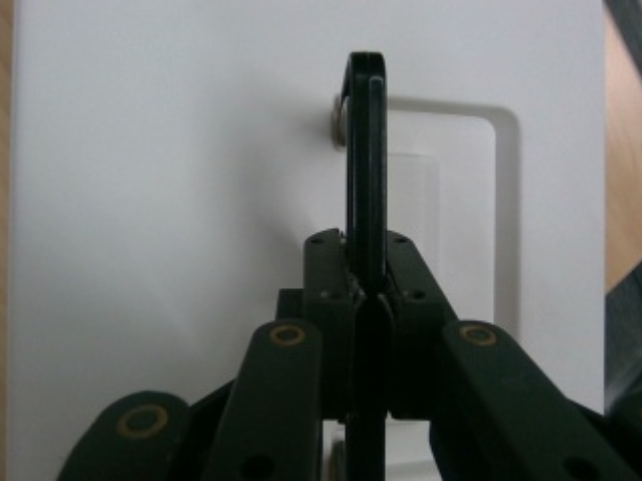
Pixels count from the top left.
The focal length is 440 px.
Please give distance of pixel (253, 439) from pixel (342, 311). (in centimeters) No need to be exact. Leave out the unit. 3
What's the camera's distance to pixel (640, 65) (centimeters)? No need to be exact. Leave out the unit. 131
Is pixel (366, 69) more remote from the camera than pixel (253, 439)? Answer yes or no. yes
